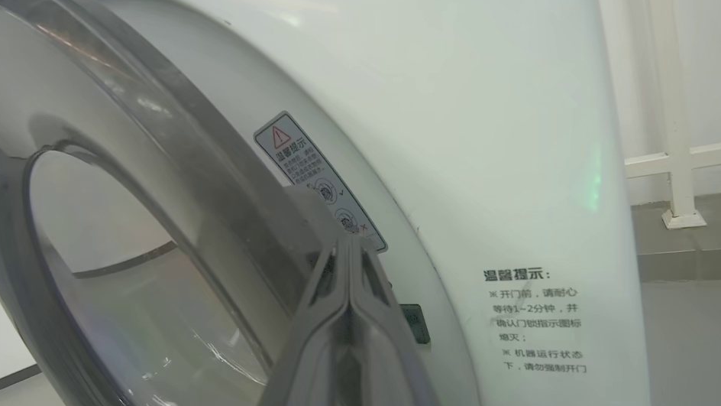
The point at (273, 92) sits 127 millimeters from the camera.
The distance between the lens and the point at (576, 79) is 91 millimeters.
The point at (531, 199) lies at a distance from the point at (615, 394) of about 65 millimeters.
From the lens, the point at (615, 394) is about 115 millimeters away.
distance from the point at (515, 373) to the point at (273, 92) is roughly 124 millimeters
The range offset of the point at (271, 104) beyond the point at (531, 199) is 23 millimeters.
From where the picture was taken, the point at (515, 373) is about 126 millimeters away.
Relative to the camera, the point at (432, 6) sits at a depth of 97 millimeters.
